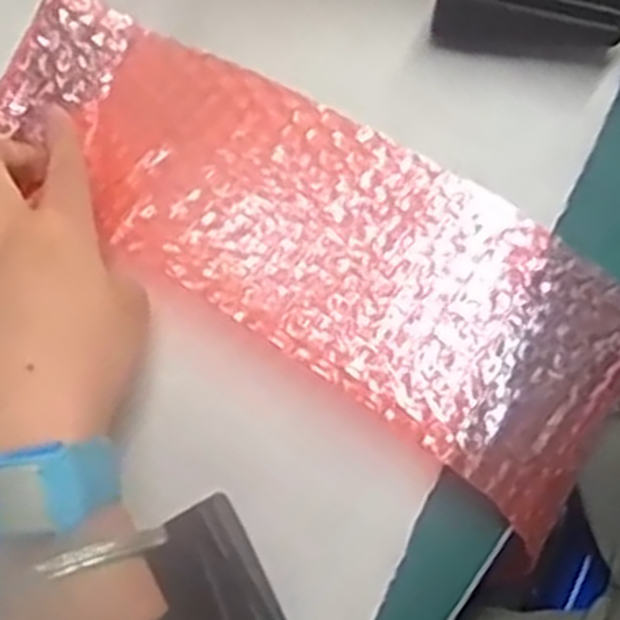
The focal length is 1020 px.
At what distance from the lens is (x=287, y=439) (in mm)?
359

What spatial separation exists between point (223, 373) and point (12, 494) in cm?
11.7

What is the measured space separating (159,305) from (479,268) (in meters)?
0.115

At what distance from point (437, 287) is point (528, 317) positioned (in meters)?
0.034

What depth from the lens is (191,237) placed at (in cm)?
36.2

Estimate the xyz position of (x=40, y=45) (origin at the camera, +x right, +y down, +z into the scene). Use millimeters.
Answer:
(-105, -103, 399)

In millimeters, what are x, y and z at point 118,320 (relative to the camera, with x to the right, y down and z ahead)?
(-60, 3, 320)

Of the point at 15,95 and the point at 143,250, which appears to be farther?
the point at 15,95

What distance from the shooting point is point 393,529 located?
1.164 feet

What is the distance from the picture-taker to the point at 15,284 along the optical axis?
0.318 meters

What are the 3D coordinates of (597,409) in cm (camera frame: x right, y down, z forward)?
(10.5, 3.6, 36.8)

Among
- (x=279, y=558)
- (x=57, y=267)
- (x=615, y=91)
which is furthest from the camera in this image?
(x=615, y=91)

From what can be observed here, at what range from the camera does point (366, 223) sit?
1.231ft

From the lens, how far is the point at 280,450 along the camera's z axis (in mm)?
359

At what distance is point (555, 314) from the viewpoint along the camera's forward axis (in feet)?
1.203

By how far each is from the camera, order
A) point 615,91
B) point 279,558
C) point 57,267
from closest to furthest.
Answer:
point 57,267
point 279,558
point 615,91

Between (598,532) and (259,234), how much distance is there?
0.368m

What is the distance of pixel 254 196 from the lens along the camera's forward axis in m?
0.373

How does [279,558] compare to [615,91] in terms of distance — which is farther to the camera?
[615,91]

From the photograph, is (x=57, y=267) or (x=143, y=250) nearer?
(x=57, y=267)

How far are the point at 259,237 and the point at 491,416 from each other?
0.342 ft

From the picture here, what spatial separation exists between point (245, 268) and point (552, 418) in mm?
121

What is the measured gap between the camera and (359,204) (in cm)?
37.8
